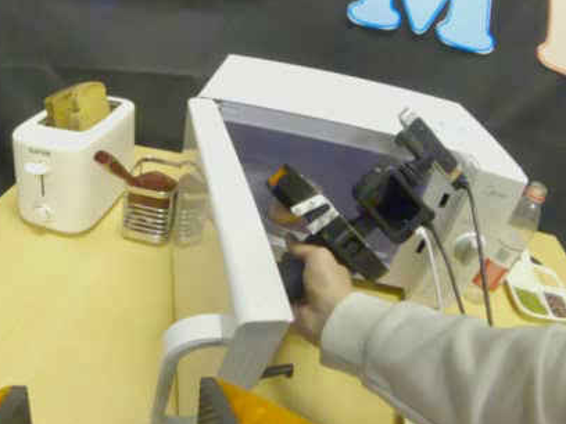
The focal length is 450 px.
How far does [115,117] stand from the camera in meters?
0.658

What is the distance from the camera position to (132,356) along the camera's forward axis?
46.0 centimetres

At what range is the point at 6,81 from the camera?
0.819m

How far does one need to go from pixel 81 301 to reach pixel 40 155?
23.8 centimetres

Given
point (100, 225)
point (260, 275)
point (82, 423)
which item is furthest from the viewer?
point (100, 225)

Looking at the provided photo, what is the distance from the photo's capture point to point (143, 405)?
407 mm

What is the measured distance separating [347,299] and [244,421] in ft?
0.774

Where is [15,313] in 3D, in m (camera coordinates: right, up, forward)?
(-0.316, -0.148, 0.453)

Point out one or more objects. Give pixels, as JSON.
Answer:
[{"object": "door handle", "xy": [179, 377]}]

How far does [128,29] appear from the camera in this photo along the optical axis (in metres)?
0.837

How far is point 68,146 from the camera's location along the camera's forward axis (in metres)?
0.539

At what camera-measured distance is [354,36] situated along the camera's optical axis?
0.931 m

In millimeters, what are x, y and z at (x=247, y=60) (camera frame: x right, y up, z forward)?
(-49, 310, 764)

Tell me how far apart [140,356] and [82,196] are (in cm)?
28.3

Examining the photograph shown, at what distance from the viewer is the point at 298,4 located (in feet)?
2.879

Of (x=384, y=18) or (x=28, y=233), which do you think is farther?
(x=384, y=18)

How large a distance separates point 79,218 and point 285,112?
0.348m
